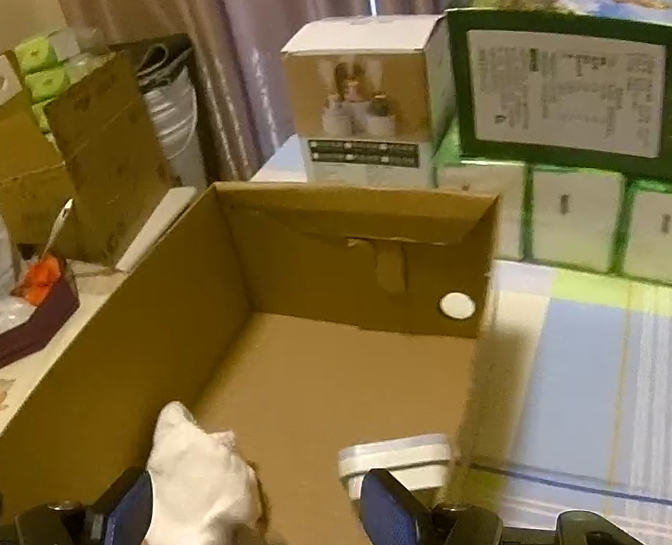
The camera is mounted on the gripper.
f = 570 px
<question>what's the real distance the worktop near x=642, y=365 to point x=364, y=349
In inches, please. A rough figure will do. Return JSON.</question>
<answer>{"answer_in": 9}</answer>
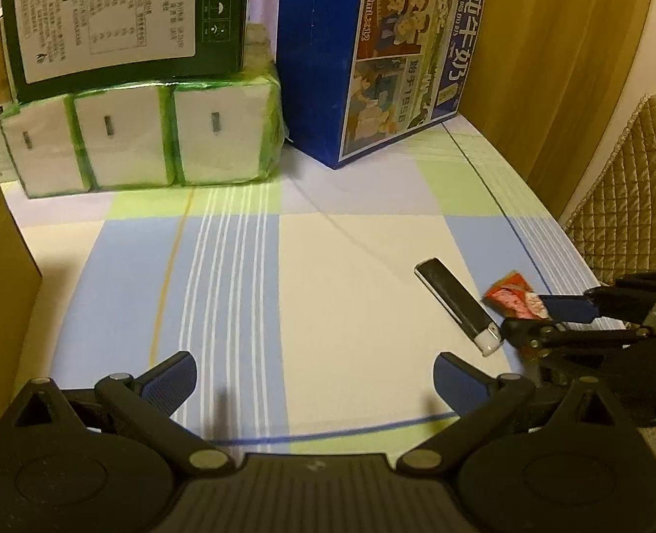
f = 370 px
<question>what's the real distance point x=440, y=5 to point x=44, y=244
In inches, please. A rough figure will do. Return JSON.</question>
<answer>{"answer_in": 17}</answer>
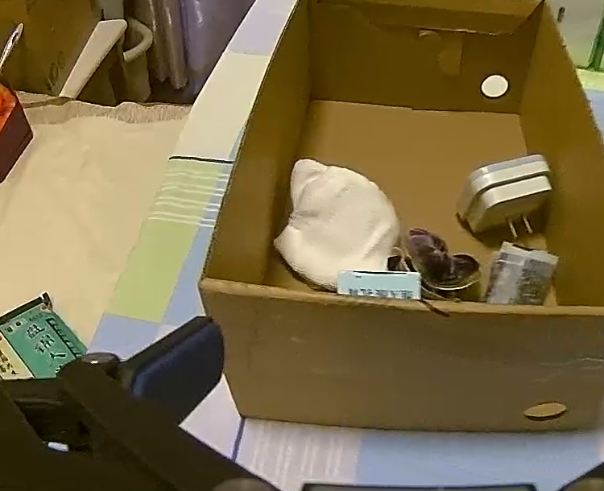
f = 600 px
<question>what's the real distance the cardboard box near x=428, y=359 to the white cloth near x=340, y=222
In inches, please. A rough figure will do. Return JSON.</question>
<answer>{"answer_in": 6}</answer>
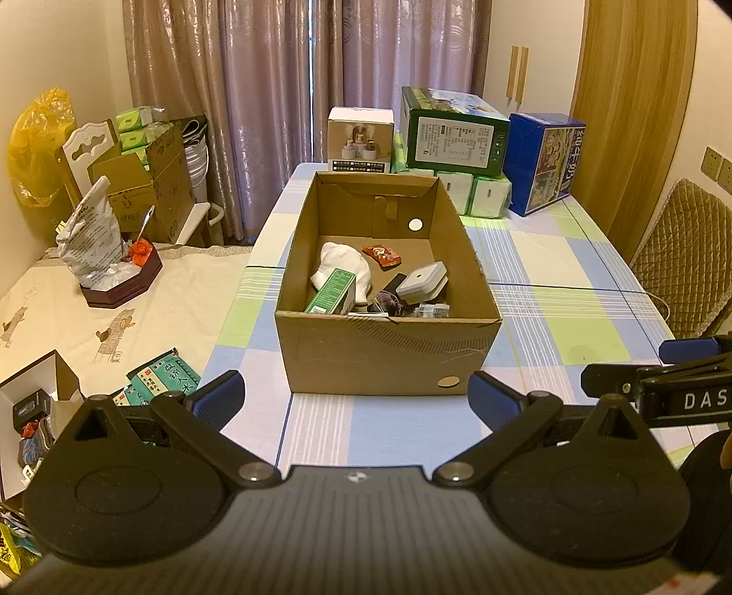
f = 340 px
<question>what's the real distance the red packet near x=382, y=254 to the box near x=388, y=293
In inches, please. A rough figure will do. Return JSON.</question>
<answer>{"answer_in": 5}</answer>
